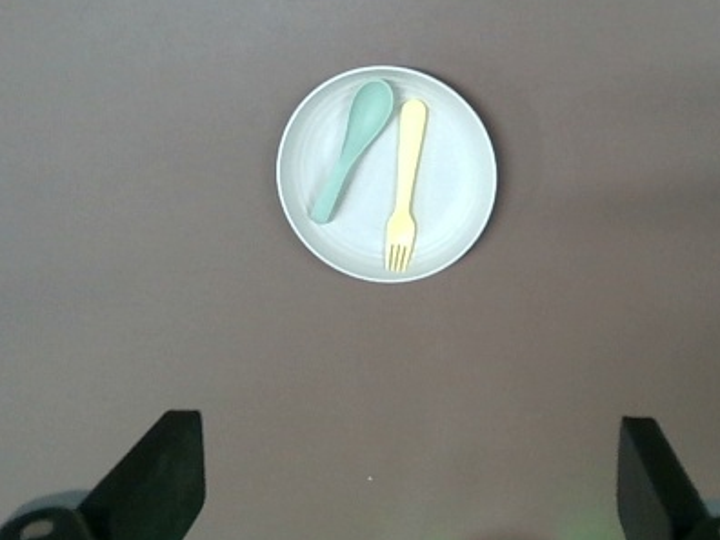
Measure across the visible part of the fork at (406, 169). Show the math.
Actual span ≈ 16.0 cm
Edge pixels: (397, 272), (413, 98)
Apparent span = sqrt((413 - 397)^2 + (272 - 98)^2) = 175 px
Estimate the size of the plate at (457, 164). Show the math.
Actual span ≈ 19.7 cm
Edge pixels: (277, 174), (495, 174)
Apparent span = 495 - 277 = 218 px
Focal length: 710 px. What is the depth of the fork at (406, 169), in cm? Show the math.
Depth = focal length * actual span / apparent span = 710 * 16.0 / 175 = 64.9 cm
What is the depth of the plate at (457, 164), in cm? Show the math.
Depth = focal length * actual span / apparent span = 710 * 19.7 / 218 = 64.2 cm
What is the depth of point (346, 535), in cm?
73.0
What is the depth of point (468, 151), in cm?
63.6
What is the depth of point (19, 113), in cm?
65.6
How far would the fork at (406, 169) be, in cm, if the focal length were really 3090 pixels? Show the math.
Depth = focal length * actual span / apparent span = 3090 * 16.0 / 175 = 282.5 cm
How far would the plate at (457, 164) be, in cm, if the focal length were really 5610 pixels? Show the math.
Depth = focal length * actual span / apparent span = 5610 * 19.7 / 218 = 507.0 cm
